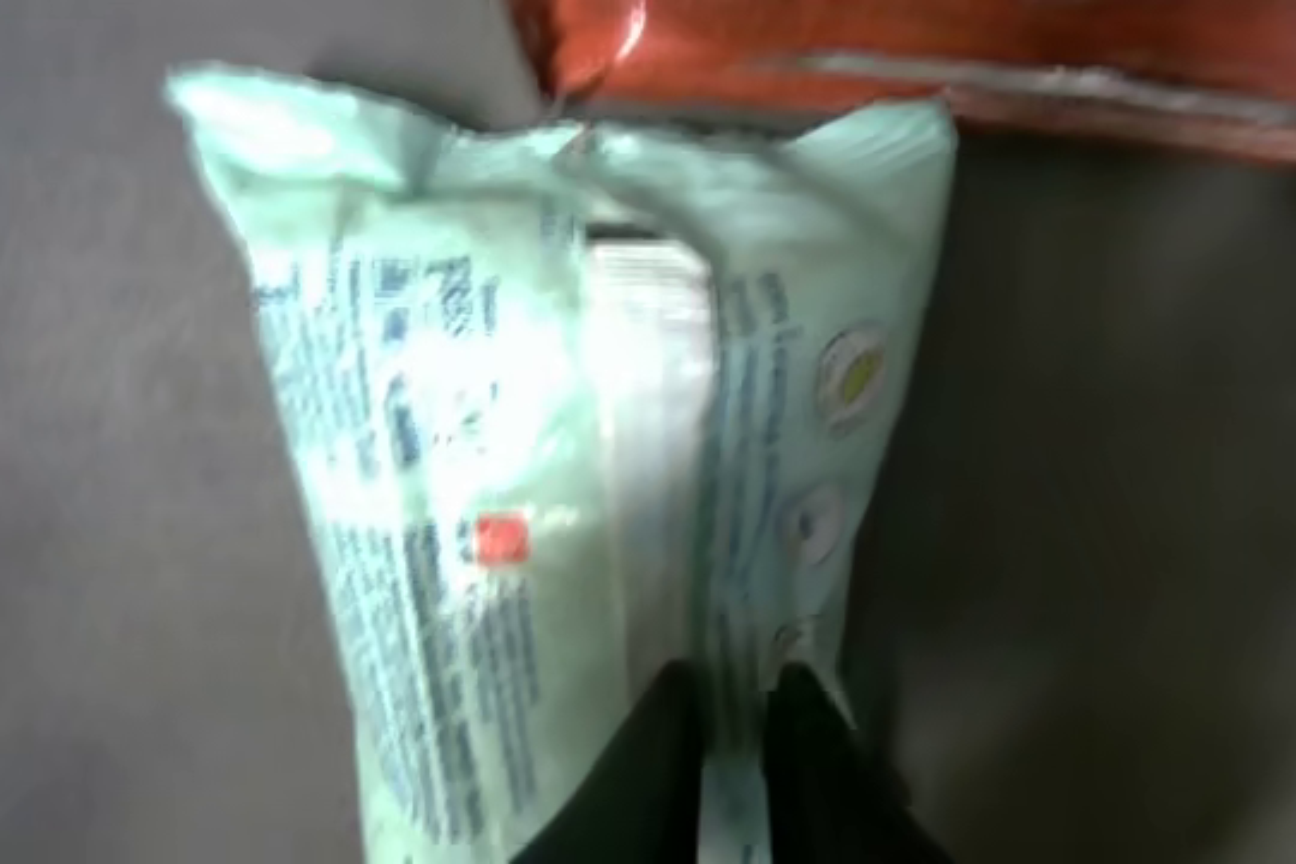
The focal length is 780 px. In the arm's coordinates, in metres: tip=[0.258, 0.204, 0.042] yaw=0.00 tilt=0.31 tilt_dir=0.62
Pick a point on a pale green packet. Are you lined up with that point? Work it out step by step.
Pale green packet: pixel (507, 409)
Where the gripper would land: (718, 709)
Error right in the picture ≈ -0.022 m
Error up in the picture ≈ 0.040 m
Picture right, in the arm's axes = (cos(yaw), sin(yaw)) = (cos(0.00), sin(0.00)) = (1.000, 0.000)
Picture up, in the arm's axes = (-sin(yaw), cos(yaw)) = (0.000, 1.000)
Move = error right × picture right + error up × picture up = -0.022 × (1.000, 0.000) + 0.040 × (0.000, 1.000) = (-0.022, 0.040) m
New position = tip + move = (0.258, 0.204) + (-0.022, 0.040) = (0.236, 0.244) m
Distance to move = √((-0.022)² + 0.040²) = 0.046 m
Lined up (within 0.02 m)? 0.046 ≥ 0.02, so no
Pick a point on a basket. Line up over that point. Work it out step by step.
Basket: pixel (1201, 483)
Where the gripper would land: (718, 709)
Error right in the picture ≈ 0.095 m
Error up in the picture ≈ 0.013 m
Picture right, in the arm's axes = (cos(yaw), sin(yaw)) = (cos(0.00), sin(0.00)) = (1.000, 0.000)
Picture up, in the arm's axes = (-sin(yaw), cos(yaw)) = (0.000, 1.000)
Move = error right × picture right + error up × picture up = 0.095 × (1.000, 0.000) + 0.013 × (0.000, 1.000) = (0.095, 0.013) m
New position = tip + move = (0.258, 0.204) + (0.095, 0.013) = (0.353, 0.217) m
Distance to move = √(0.095² + 0.013²) = 0.096 m
Lined up before the move (within 0.02 m)? 0.096 ≥ 0.02, so no
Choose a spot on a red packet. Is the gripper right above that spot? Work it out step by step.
Red packet: pixel (1033, 61)
Where the gripper would land: (718, 709)
Error right in the picture ≈ 0.040 m
Error up in the picture ≈ 0.076 m
Picture right, in the arm's axes = (cos(yaw), sin(yaw)) = (cos(0.00), sin(0.00)) = (1.000, 0.000)
Picture up, in the arm's axes = (-sin(yaw), cos(yaw)) = (0.000, 1.000)
Move = error right × picture right + error up × picture up = 0.040 × (1.000, 0.000) + 0.076 × (0.000, 1.000) = (0.040, 0.076) m
New position = tip + move = (0.258, 0.204) + (0.040, 0.076) = (0.298, 0.280) m
Distance to move = √(0.040² + 0.076²) = 0.086 m
Lined up (within 0.02 m)? 0.086 ≥ 0.02, so no
